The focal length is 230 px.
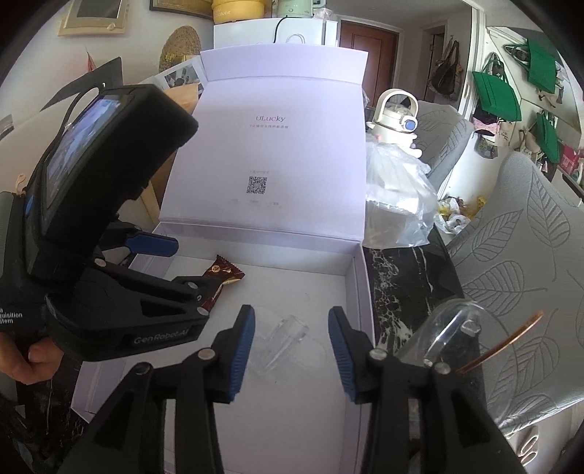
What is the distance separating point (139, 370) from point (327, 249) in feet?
0.639

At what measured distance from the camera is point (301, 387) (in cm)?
16.8

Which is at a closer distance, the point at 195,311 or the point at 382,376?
the point at 382,376

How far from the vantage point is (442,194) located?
1650mm

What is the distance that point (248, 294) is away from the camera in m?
0.230

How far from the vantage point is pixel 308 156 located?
0.223 meters

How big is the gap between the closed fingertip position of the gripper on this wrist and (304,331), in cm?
8.6

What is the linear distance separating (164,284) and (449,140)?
525 mm

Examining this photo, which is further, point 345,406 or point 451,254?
point 451,254

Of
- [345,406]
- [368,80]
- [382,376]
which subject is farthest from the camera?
[368,80]

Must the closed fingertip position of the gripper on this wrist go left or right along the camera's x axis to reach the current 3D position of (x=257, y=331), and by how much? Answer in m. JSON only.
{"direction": "left", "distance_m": 0.032}

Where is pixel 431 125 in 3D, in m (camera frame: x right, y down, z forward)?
(0.375, -0.338, 0.436)

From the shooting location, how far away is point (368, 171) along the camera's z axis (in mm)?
224

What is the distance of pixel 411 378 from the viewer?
0.066 meters

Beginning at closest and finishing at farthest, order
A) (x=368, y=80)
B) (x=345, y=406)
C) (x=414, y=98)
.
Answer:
(x=345, y=406) < (x=414, y=98) < (x=368, y=80)

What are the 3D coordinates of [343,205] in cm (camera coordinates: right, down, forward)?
(5.3, -4.7, 21.6)

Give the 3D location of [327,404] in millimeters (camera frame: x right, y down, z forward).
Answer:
(31, 129, 157)

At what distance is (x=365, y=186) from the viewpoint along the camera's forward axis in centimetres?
21.8

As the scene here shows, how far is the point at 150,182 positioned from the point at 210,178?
0.288 ft

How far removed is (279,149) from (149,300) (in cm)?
20.0

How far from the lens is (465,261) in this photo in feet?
1.094

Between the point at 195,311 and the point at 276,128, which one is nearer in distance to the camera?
the point at 195,311

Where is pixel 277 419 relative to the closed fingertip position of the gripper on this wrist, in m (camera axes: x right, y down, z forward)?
(-0.011, 0.101, 0.018)

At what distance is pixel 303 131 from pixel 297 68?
0.368ft

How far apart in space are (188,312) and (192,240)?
0.156 meters

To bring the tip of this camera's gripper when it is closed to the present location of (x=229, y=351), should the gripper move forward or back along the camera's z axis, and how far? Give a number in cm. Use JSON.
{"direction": "back", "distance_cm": 4.9}

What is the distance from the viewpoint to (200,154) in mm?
230
